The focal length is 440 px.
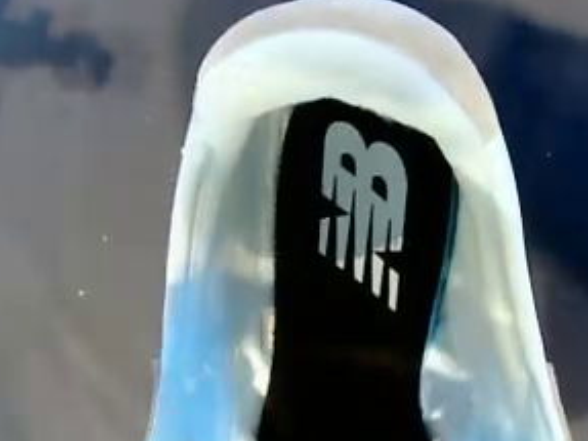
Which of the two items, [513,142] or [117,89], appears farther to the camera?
[117,89]

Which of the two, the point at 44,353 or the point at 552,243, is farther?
the point at 44,353

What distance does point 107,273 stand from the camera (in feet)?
0.671

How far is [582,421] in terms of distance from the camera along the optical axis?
17.3 cm

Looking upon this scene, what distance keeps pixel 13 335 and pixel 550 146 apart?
1.017ft

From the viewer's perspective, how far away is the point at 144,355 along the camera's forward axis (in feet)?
0.685

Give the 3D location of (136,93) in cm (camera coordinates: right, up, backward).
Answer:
(-7.4, 6.0, -18.7)

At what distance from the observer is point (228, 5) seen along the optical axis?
17.3cm

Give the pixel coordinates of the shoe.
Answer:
[201,304]

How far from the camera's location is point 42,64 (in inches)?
7.62

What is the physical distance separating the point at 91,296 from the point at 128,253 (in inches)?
1.41

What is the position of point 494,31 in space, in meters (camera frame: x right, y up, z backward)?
(0.079, 0.082, -0.155)

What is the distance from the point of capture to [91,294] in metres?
0.209

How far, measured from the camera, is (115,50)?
18.5 centimetres

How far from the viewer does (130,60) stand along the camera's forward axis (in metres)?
0.185

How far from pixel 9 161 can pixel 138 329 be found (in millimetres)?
123

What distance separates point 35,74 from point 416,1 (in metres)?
0.190

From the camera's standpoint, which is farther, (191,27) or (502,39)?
(191,27)
